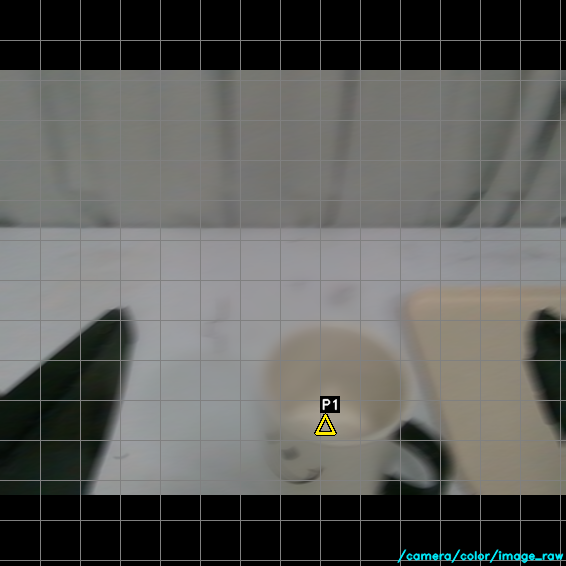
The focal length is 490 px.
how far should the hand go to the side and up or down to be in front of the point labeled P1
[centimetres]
right 2.9 cm and down 25.5 cm
